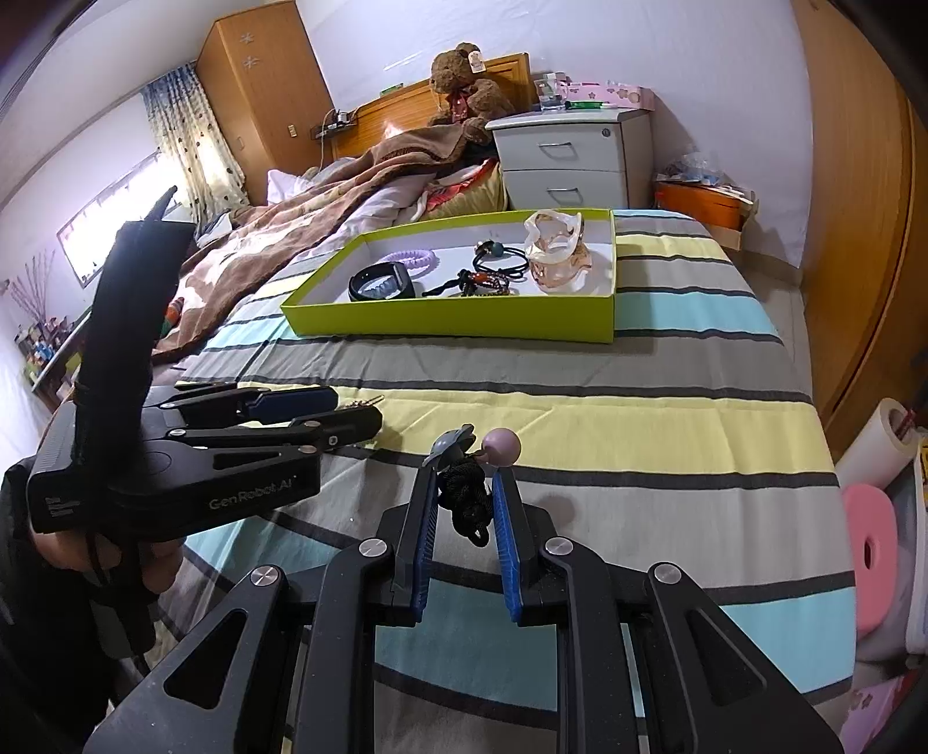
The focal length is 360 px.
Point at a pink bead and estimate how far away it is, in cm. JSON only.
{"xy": [500, 446], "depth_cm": 12.6}
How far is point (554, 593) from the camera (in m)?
0.067
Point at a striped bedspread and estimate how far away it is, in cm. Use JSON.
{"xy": [678, 441], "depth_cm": 14.5}
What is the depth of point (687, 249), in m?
0.255
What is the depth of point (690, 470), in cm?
13.3
